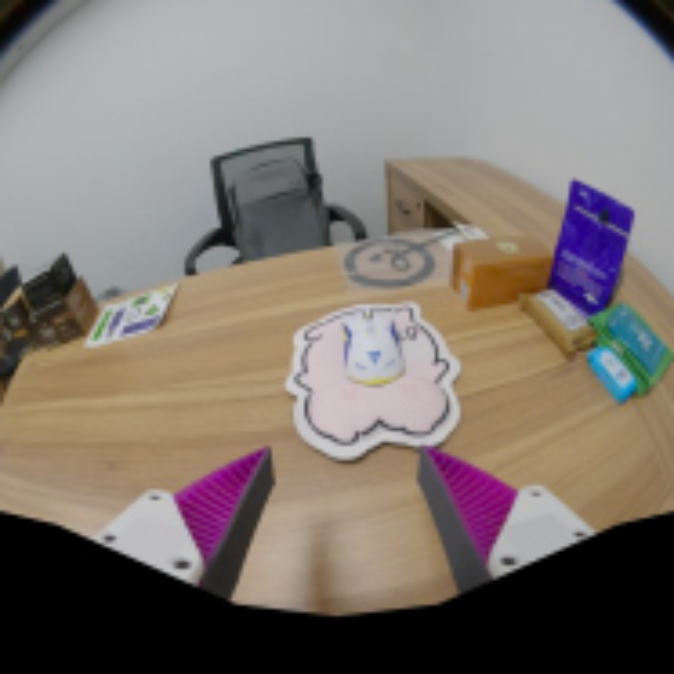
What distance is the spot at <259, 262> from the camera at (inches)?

23.5 in

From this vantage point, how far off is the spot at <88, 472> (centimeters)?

27.5 cm

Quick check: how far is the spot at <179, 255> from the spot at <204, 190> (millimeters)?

425 mm

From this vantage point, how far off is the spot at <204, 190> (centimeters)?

143.9 cm

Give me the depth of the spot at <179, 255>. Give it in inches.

64.8 in

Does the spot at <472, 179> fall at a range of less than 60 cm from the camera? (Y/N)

N

